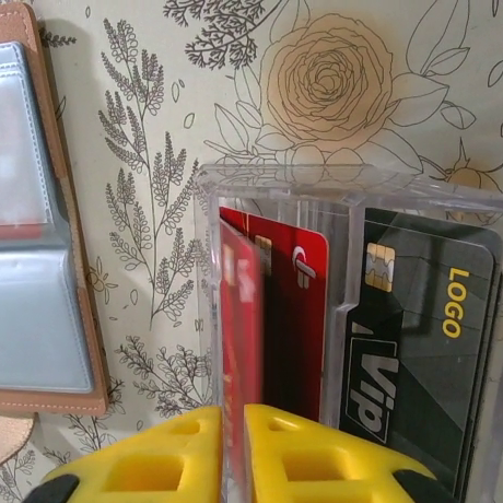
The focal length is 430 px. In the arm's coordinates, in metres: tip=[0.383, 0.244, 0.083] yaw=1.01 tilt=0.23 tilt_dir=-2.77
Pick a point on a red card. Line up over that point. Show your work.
Red card: at (303, 317)
Where the gripper would land: (248, 369)
Offset right in the picture ≈ 0.014 m
Offset up in the picture ≈ 0.015 m
Picture right, in the arm's axes = (cos(yaw), sin(yaw)) = (cos(1.01), sin(1.01)) = (0.532, 0.847)
Picture up, in the arm's axes = (-sin(yaw), cos(yaw)) = (-0.847, 0.532)
Move = offset right × picture right + offset up × picture up = 0.014 × (0.532, 0.847) + 0.015 × (-0.847, 0.532) = (-0.005, 0.020) m
New position = tip + move = (0.383, 0.244) + (-0.005, 0.020) = (0.378, 0.264) m
Distance to move = √((-0.005)² + 0.020²) = 0.021 m
Lined up to begin with (within 0.02 m)? 0.021 ≥ 0.02, so no
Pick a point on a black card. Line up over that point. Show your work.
Black card: at (422, 350)
Where the gripper would land: (248, 369)
Offset right in the picture ≈ 0.041 m
Offset up in the picture ≈ 0.013 m
Picture right, in the arm's axes = (cos(yaw), sin(yaw)) = (cos(1.01), sin(1.01)) = (0.532, 0.847)
Picture up, in the arm's axes = (-sin(yaw), cos(yaw)) = (-0.847, 0.532)
Move = offset right × picture right + offset up × picture up = 0.041 × (0.532, 0.847) + 0.013 × (-0.847, 0.532) = (0.011, 0.042) m
New position = tip + move = (0.383, 0.244) + (0.011, 0.042) = (0.394, 0.286) m
Distance to move = √(0.011² + 0.042²) = 0.043 m
Lined up to begin with (within 0.02 m)? 0.043 ≥ 0.02, so no
